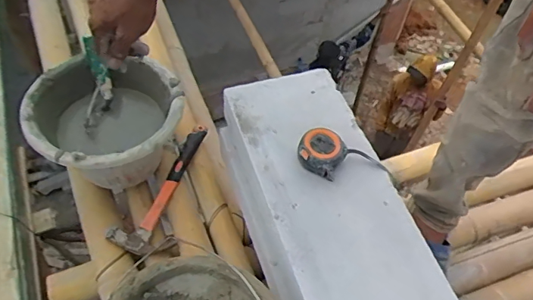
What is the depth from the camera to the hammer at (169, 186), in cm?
87.1
